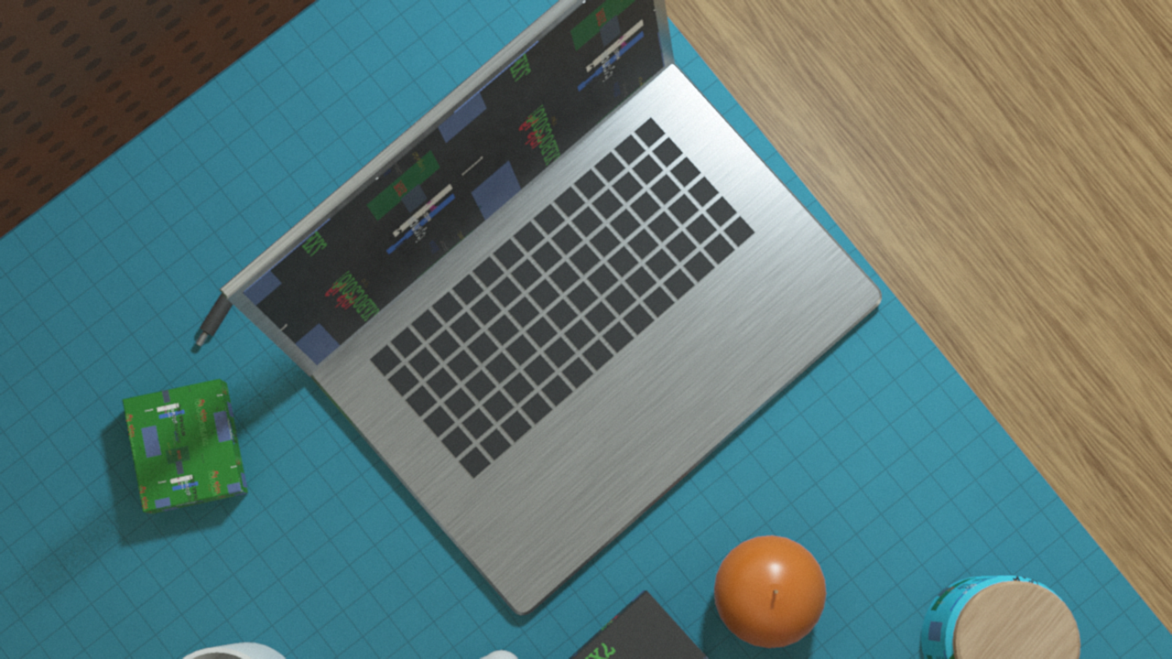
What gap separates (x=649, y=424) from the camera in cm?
138.3

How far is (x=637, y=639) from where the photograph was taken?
1.295m

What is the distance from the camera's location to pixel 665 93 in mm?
1413

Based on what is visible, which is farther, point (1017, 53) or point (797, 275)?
point (1017, 53)

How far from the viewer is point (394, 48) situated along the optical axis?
1.429 meters

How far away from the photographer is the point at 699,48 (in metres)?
2.218

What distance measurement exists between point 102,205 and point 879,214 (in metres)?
1.029

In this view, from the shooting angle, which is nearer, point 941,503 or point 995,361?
point 941,503

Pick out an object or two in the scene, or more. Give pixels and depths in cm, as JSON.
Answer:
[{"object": "plug", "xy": [214, 318], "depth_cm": 139.2}]

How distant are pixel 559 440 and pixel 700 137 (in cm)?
23.8

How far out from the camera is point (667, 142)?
4.618 ft

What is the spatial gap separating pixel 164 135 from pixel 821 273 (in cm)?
47.9

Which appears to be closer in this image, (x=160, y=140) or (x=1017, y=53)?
(x=160, y=140)

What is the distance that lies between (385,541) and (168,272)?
0.246 m

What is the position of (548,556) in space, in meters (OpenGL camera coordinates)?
(-0.026, -0.157, -1.371)

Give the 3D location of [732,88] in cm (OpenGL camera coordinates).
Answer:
(16.3, 26.9, -221.2)

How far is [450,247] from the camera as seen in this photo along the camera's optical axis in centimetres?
138.4

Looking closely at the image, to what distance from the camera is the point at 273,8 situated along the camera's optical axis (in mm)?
1523
